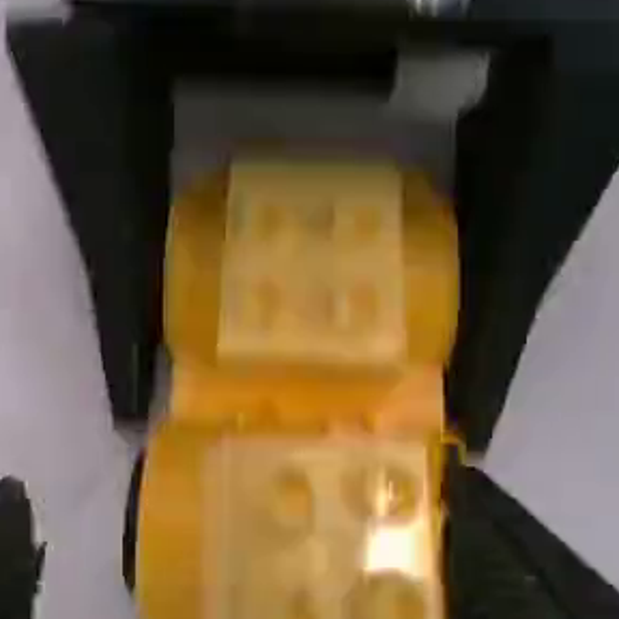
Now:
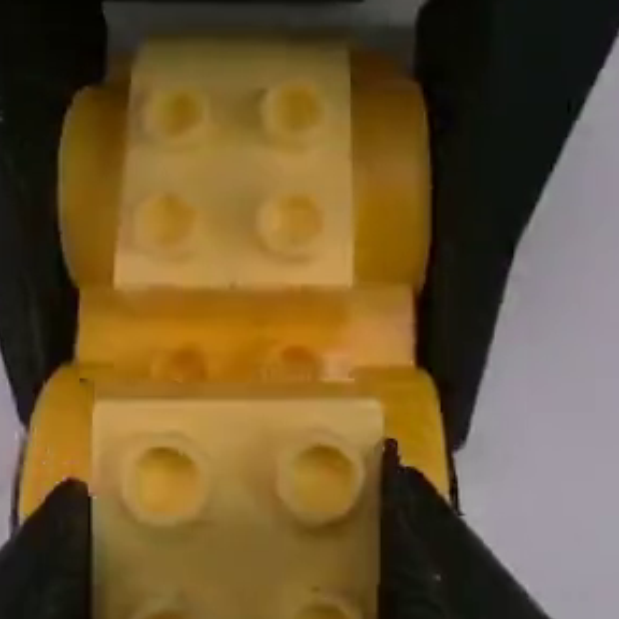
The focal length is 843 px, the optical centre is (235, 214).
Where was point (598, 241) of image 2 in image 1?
[584, 301]
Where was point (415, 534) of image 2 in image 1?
on the gripper
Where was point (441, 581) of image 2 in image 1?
on the gripper
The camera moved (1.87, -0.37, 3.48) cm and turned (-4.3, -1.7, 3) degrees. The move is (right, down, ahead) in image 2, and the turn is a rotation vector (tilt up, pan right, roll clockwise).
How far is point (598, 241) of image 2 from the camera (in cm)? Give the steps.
Same point in image 1: (584, 301)
Lens distortion: small
With the camera's turn undone = (584, 301) rotated by (4.3, 1.7, -3) degrees = (615, 219)
Shift in y = 219 - 241 = -22 px
Pixels from centre = 219 - 214 = 5 px
Depth = (focal length * move down - pixels from centre * move ahead) / shift = (843 * (-0.37) - 5 * 3.48) / (-22) = (-311.91 - 17.4) / (-22) = -329.31 / (-22) = 15.0 cm
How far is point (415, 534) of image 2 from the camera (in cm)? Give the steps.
Same point in image 1: it moves with the camera, so can't triangulate
Depth by eye ~ 7.7 cm
